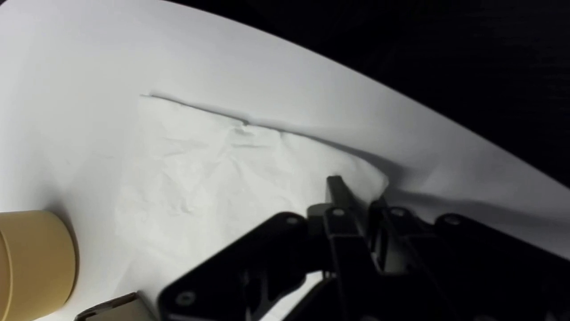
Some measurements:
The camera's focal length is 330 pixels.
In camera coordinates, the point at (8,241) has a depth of 0.24 meters.
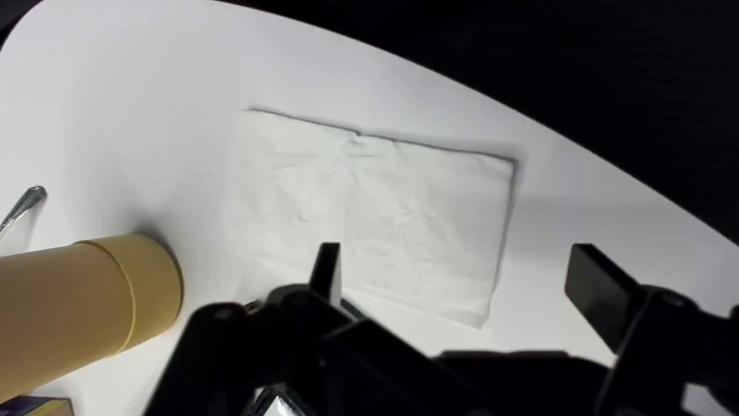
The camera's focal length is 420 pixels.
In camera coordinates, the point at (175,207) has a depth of 0.36 meters.
